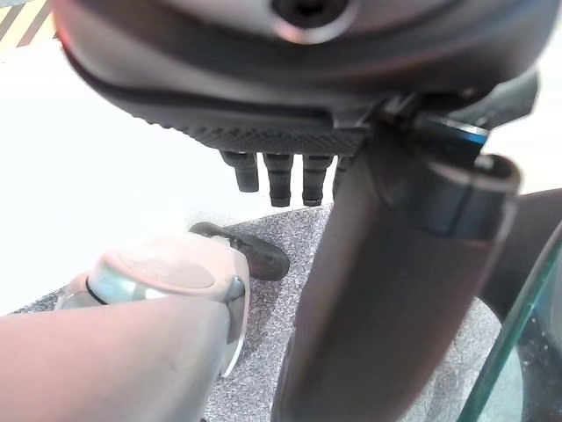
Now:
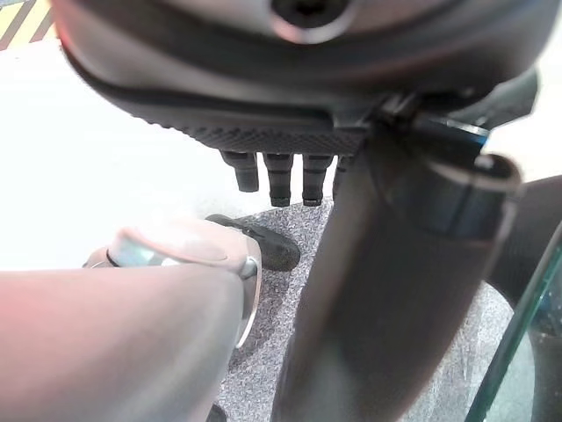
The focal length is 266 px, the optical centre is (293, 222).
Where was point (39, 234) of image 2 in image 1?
[23, 241]
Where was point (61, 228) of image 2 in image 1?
[45, 235]
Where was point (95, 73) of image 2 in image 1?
on the gripper
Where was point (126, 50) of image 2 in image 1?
on the gripper
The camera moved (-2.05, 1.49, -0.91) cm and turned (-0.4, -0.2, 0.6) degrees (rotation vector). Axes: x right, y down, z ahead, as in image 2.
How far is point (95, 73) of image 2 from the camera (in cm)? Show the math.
In image 1: it moves with the camera, so can't triangulate
Depth by eye ≈ 5.3 cm
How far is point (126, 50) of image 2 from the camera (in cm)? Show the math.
In image 1: it moves with the camera, so can't triangulate
Depth by eye ≈ 4.8 cm
